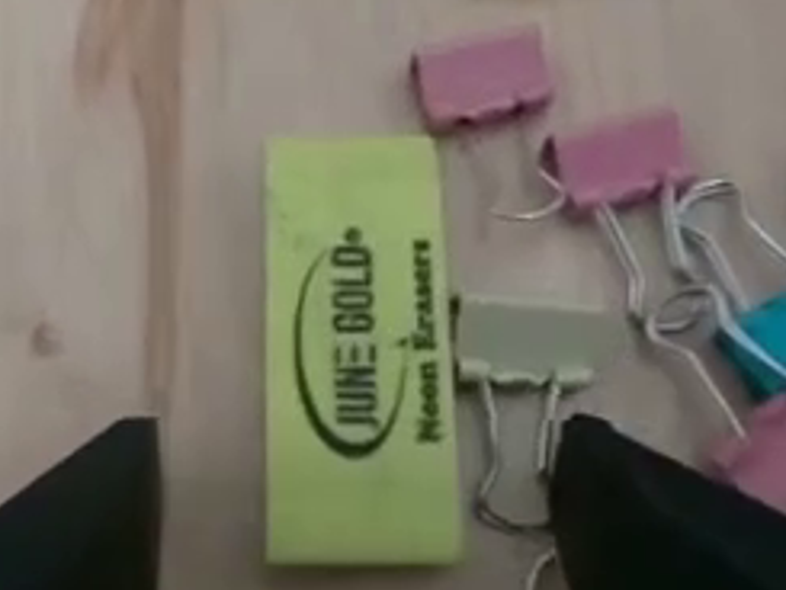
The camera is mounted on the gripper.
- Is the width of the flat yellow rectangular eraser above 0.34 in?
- Yes.
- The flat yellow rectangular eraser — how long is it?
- 1.9 in.
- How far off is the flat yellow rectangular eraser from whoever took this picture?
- 4.5 in.
